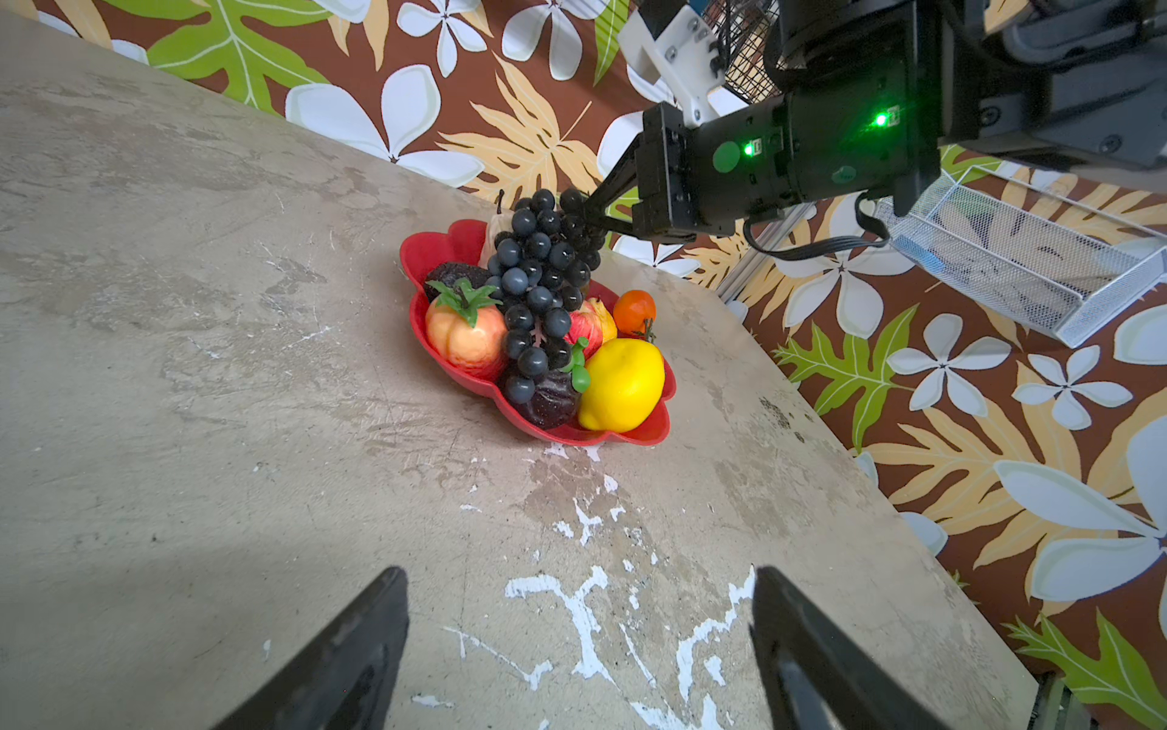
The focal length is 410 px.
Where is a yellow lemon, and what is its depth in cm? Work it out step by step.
Location: (622, 385)
Opposite edges: (616, 433), (630, 338)
Size in the image = √((630 - 616)² + (433 - 338)²) = 96 px
Actual size ≈ 7.0 cm
Distance = focal length · actual size / size in the image = 410 · 7.0 / 96 = 29.9 cm
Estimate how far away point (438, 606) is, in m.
0.203
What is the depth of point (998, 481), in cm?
57.8
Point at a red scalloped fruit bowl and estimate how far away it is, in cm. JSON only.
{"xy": [657, 431], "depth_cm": 32.2}
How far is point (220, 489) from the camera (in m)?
0.188
